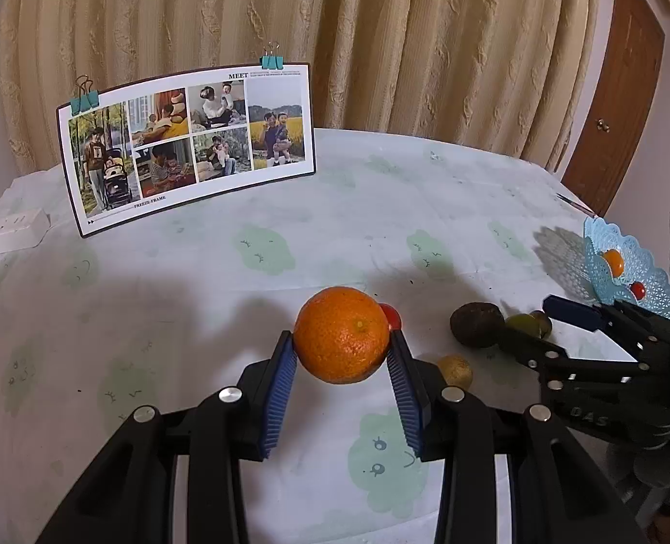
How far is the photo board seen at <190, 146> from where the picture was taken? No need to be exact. I'd say 262 mm.
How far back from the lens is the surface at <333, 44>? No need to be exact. I'd estimate 593 mm.
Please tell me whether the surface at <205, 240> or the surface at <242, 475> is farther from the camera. Looks like the surface at <205, 240>.
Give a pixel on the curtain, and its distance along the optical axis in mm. <344, 30>, 552 mm
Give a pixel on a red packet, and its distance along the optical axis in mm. I can't tell, because I don't see any red packet.
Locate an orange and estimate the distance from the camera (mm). <342, 335>, 103 mm
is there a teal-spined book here no
